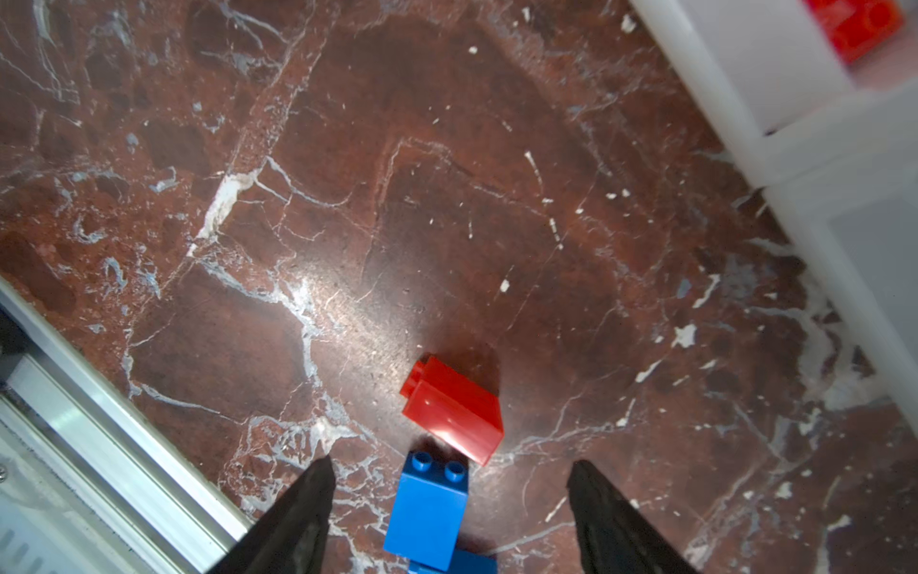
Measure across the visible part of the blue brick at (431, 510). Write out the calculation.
Actual span ≈ 3.1 cm
Endpoints: (395, 500), (462, 519)
Span in pixels = √((462 − 395)² + (519 − 500)²) = 70 px
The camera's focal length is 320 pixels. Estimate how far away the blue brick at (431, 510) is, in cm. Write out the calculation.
Distance = focal length × actual span ÷ span in pixels = 320 × 3.1 ÷ 70 = 14.2 cm
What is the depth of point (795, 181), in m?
0.103
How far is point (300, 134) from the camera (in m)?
0.151
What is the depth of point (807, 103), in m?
0.095
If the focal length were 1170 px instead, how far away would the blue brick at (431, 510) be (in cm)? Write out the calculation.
Distance = focal length × actual span ÷ span in pixels = 1170 × 3.1 ÷ 70 = 51.8 cm
